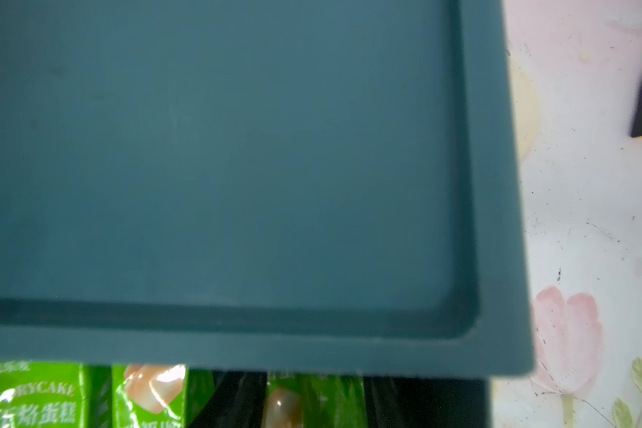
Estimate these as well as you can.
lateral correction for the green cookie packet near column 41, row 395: Left.
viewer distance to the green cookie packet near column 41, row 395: 9.8 cm.
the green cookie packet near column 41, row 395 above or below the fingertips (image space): Below.
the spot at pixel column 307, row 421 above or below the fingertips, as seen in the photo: Below.
